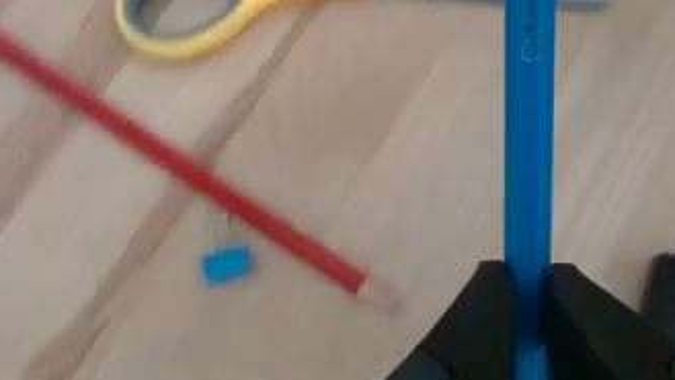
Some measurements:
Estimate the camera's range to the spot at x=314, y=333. 23.3 cm
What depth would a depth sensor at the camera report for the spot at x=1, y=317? 24.0 cm
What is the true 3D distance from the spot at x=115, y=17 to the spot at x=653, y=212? 21.0 cm
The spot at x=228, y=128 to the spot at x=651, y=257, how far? 16.1 cm
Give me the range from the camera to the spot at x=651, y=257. 23.1 cm
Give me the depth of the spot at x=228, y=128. 24.7 cm
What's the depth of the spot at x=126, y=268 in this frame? 24.0 cm
